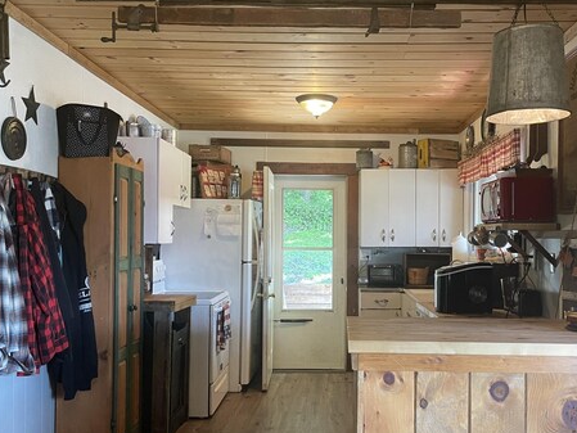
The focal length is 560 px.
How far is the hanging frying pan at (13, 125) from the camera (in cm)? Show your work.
Edges: (10, 99), (19, 160)
Real size ≈ 28.8 cm
Size in the image = √((19 - 10)² + (160 - 99)²) = 62 px
Distance = focal length × real size / size in the image = 560 × 28.8 / 62 = 260.1 cm
